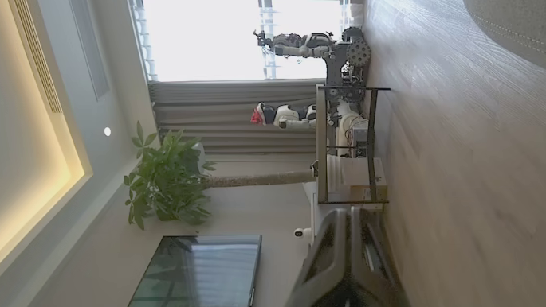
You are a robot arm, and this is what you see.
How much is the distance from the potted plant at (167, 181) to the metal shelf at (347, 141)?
198 centimetres
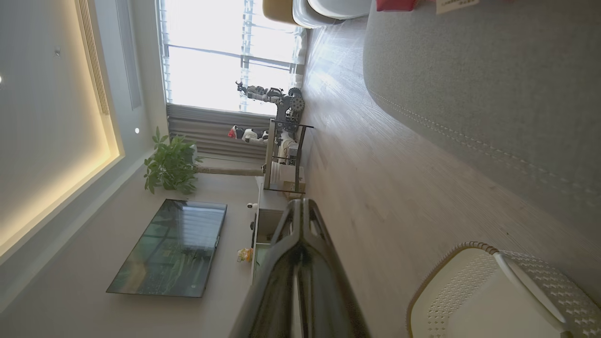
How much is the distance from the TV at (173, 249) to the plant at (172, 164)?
170 centimetres
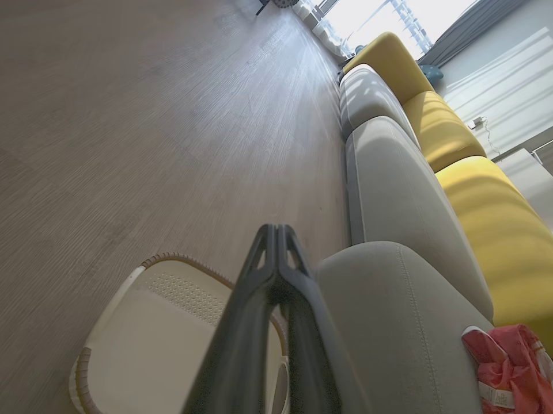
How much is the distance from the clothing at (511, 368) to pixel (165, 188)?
77 centimetres
